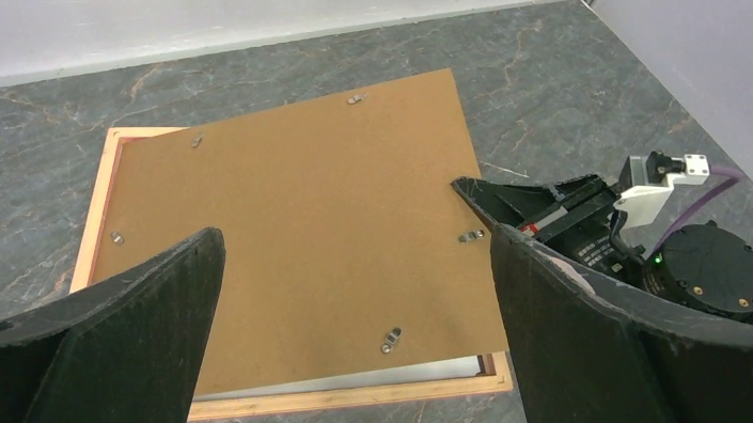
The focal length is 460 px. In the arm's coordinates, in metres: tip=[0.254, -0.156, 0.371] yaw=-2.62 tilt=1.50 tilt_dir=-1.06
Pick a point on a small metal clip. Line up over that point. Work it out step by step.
Small metal clip: at (475, 234)
Going straight down, the gripper lands at: (311, 413)
Offset right in the image ≈ 0.123 m
Offset up in the image ≈ 0.114 m
Image right, in the arm's axes = (cos(yaw), sin(yaw)) = (cos(-2.62), sin(-2.62)) = (-0.867, -0.498)
Image up, in the arm's axes = (-sin(yaw), cos(yaw)) = (0.498, -0.867)
Move = offset right · image right + offset up · image up = 0.123 · (-0.867, -0.498) + 0.114 · (0.498, -0.867) = (-0.050, -0.160) m
Target = tip + move = (0.254, -0.156) + (-0.050, -0.160) = (0.204, -0.316) m
Distance to move = √((-0.050)² + (-0.160)²) = 0.168 m
Lined up to begin with (within 0.02 m)? 0.168 ≥ 0.02, so no
